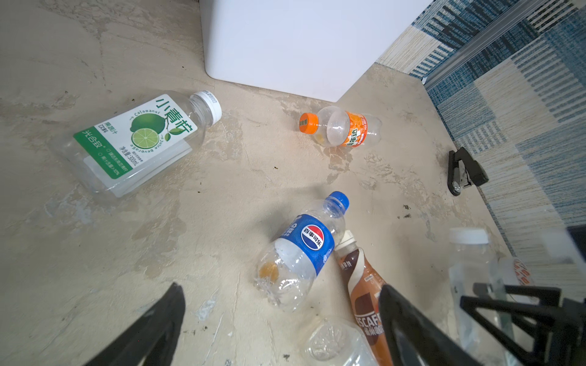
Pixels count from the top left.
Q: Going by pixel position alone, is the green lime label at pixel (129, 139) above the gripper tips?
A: Yes.
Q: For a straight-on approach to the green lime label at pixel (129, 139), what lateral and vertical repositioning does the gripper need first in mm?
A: Approximately 144 mm to the left and 30 mm up.
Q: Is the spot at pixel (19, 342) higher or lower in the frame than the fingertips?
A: The spot at pixel (19, 342) is lower in the frame.
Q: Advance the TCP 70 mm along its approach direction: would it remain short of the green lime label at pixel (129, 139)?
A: yes
